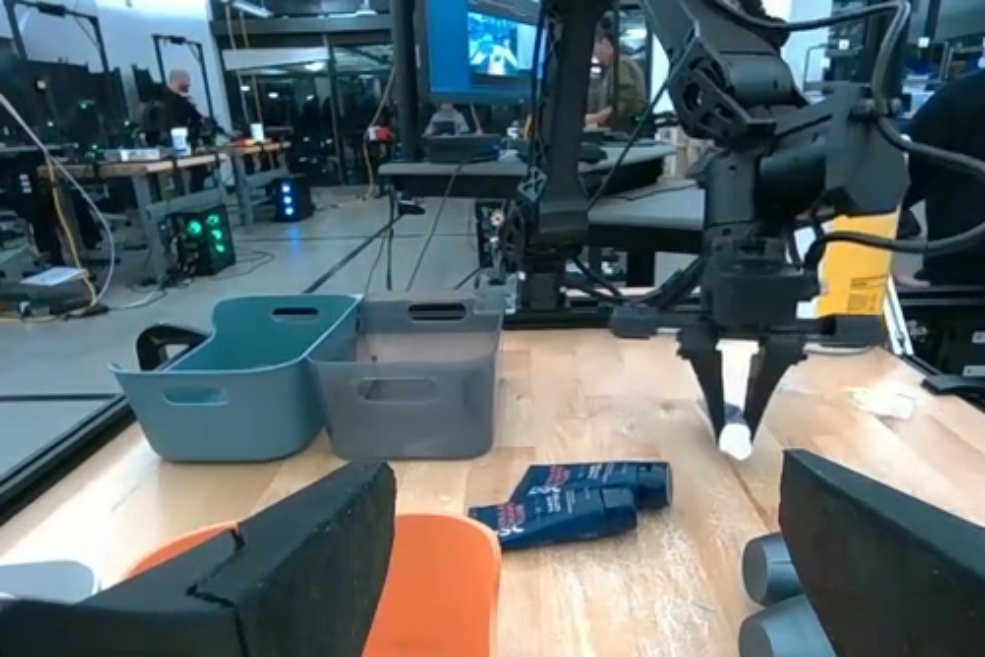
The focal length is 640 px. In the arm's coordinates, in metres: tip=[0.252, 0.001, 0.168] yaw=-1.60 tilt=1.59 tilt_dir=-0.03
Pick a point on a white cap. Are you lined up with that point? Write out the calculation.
White cap: pixel (736, 433)
Where the gripper would land if lowered straight down: below the picture
Error right in the picture ~ 0.132 m
Error up in the picture ~ 0.312 m
Picture right, in the arm's axes = (cos(yaw), sin(yaw)) = (cos(-1.60), sin(-1.60)) = (-0.029, -1.000)
Picture up, in the arm's axes = (-sin(yaw), cos(yaw)) = (1.000, -0.029)
Move = error right * picture right + error up * picture up = 0.132 * (-0.029, -1.000) + 0.312 * (1.000, -0.029) = (0.308, -0.141) m
Goal = tip + move = (0.252, 0.001) + (0.308, -0.141) = (0.560, -0.140) m
Length of the move = sqrt(0.308**2 + (-0.141)**2) = 0.339 m
Lined up (within 0.02 m)? 0.339 >= 0.02, so no
